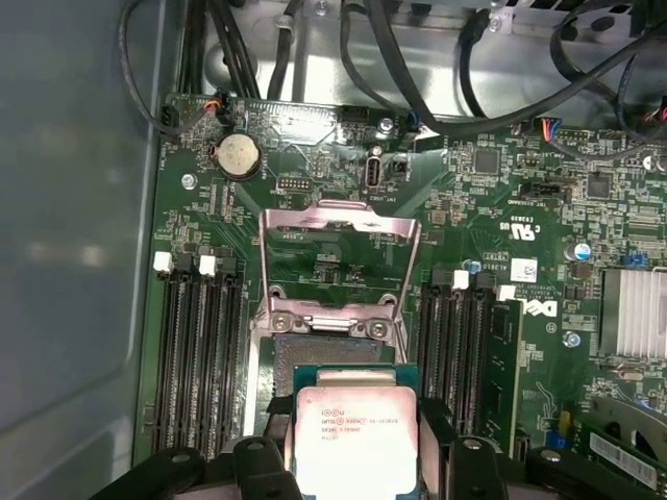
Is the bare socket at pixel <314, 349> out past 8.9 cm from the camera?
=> yes
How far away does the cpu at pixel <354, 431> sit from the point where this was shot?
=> 14.1 cm
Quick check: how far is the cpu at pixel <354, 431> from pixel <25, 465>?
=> 10.6 cm
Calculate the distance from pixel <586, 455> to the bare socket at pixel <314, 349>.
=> 12.8 cm
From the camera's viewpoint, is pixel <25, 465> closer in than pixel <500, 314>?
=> yes
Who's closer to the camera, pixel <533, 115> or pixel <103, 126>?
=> pixel <103, 126>
